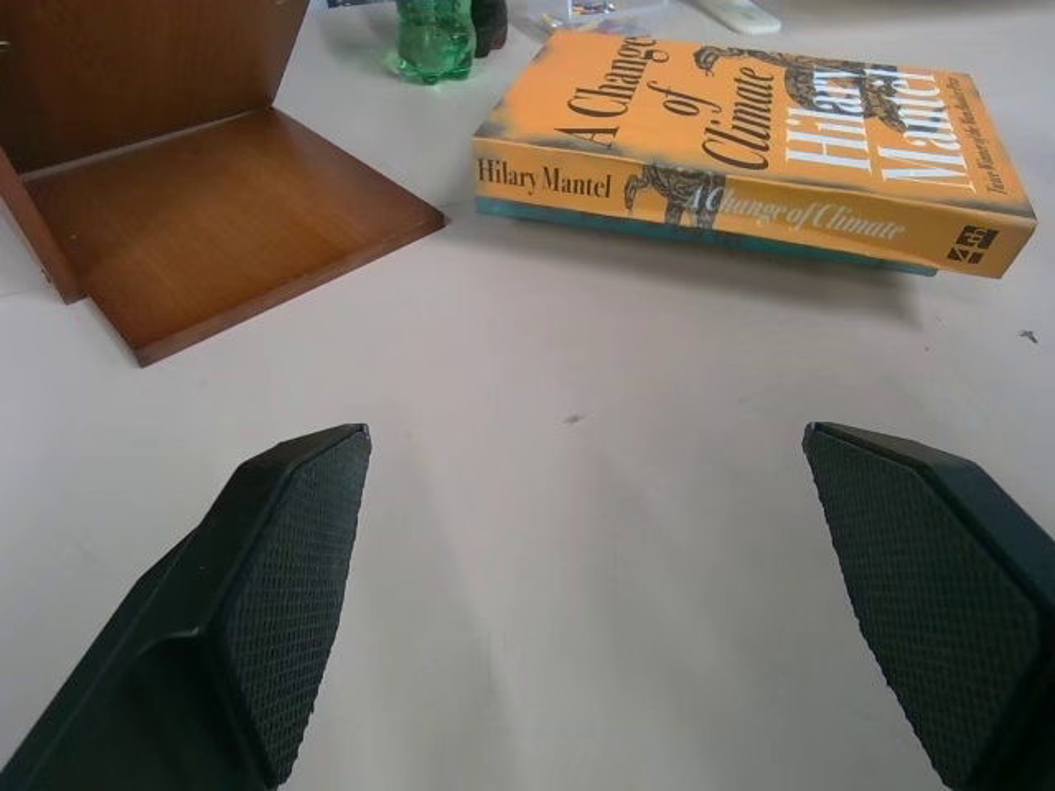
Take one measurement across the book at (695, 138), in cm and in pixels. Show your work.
Real size ≈ 23.1 cm
Edges: (494, 111), (1021, 183)
Apparent size = sqrt((1021 - 494)^2 + (183 - 111)^2) = 532 px
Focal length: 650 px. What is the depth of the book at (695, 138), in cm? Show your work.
Distance from the camera = focal length * real size / apparent size = 650 * 23.1 / 532 = 28.2 cm
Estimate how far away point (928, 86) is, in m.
0.334
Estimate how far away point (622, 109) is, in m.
0.313
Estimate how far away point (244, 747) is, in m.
0.064
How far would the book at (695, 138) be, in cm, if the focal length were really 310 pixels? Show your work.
Distance from the camera = focal length * real size / apparent size = 310 * 23.1 / 532 = 13.5 cm
